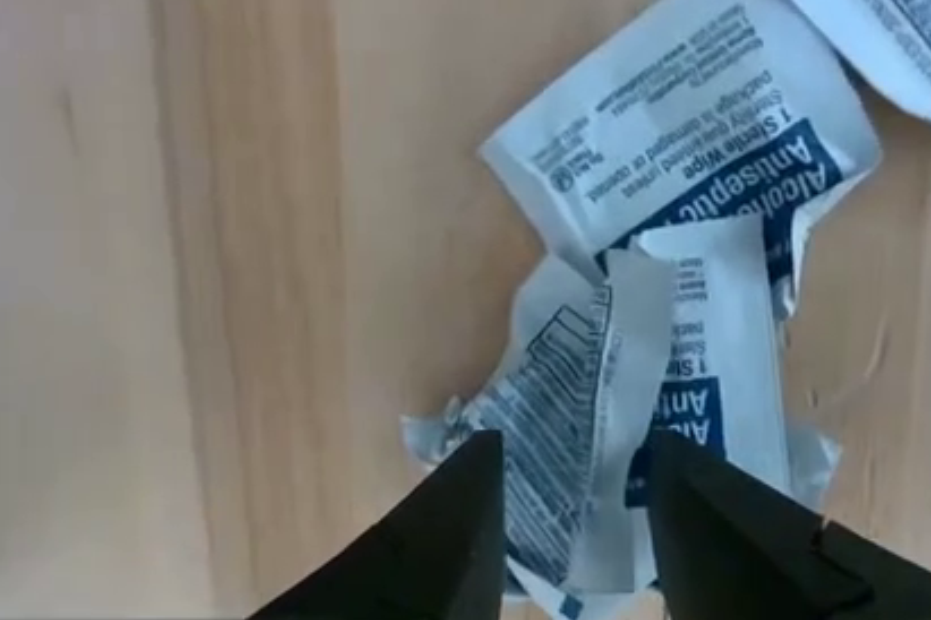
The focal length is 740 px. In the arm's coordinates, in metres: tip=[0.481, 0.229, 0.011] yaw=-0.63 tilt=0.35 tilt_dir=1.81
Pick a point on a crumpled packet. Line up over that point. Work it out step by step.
Crumpled packet: at (694, 403)
Spot straight below the gripper: (592, 470)
Error right in the picture ≈ 0.014 m
Error up in the picture ≈ 0.011 m
Picture right, in the arm's axes = (cos(yaw), sin(yaw)) = (cos(-0.63), sin(-0.63)) = (0.808, -0.589)
Picture up, in the arm's axes = (-sin(yaw), cos(yaw)) = (0.589, 0.808)
Move = error right × picture right + error up × picture up = 0.014 × (0.808, -0.589) + 0.011 × (0.589, 0.808) = (0.018, 0.001) m
Target = tip + move = (0.481, 0.229) + (0.018, 0.001) = (0.499, 0.230) m
Length of the move = √(0.018² + 0.001²) = 0.018 m
Lined up before moving (within 0.02 m)? 0.018 < 0.02, so yes
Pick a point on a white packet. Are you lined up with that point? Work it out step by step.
White packet: at (710, 134)
Spot straight below the gripper: (592, 470)
Error right in the picture ≈ 0.015 m
Error up in the picture ≈ 0.048 m
Picture right, in the arm's axes = (cos(yaw), sin(yaw)) = (cos(-0.63), sin(-0.63)) = (0.808, -0.589)
Picture up, in the arm's axes = (-sin(yaw), cos(yaw)) = (0.589, 0.808)
Move = error right × picture right + error up × picture up = 0.015 × (0.808, -0.589) + 0.048 × (0.589, 0.808) = (0.040, 0.030) m
Target = tip + move = (0.481, 0.229) + (0.040, 0.030) = (0.521, 0.259) m
Length of the move = √(0.040² + 0.030²) = 0.050 m
Lined up (within 0.02 m)? 0.050 ≥ 0.02, so no
